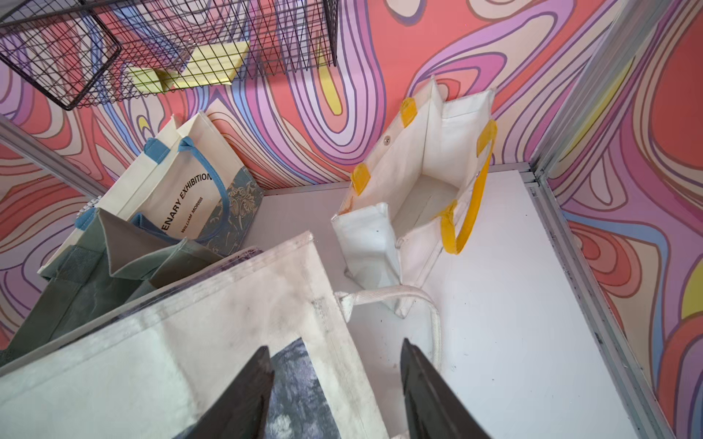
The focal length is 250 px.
the canvas bag at (189, 333) lateral side relative to the gripper ... Left
fingertips to the green bag at (121, 262) ... 338 mm
the canvas bag at (189, 333) along-axis offset from the gripper tips ... 61 mm
